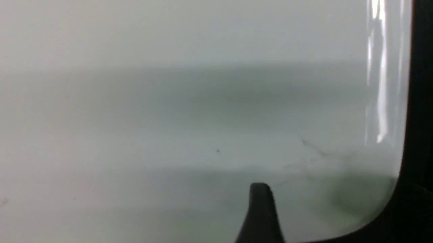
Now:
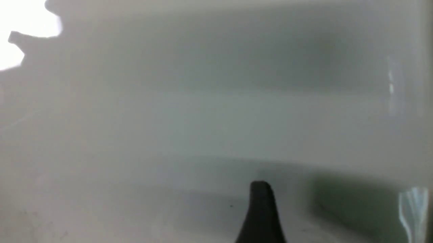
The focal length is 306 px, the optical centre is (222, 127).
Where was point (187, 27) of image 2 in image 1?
out of view
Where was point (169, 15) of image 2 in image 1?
out of view
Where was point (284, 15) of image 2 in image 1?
out of view
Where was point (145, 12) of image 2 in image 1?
out of view
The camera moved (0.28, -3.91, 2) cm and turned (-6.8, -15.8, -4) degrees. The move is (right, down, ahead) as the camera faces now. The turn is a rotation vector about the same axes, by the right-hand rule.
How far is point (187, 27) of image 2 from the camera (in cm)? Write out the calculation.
In image 1: out of view, so can't triangulate
Depth by eye ≈ 11.0 cm
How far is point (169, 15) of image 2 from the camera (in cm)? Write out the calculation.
In image 1: out of view, so can't triangulate
Depth by eye ≈ 11.1 cm
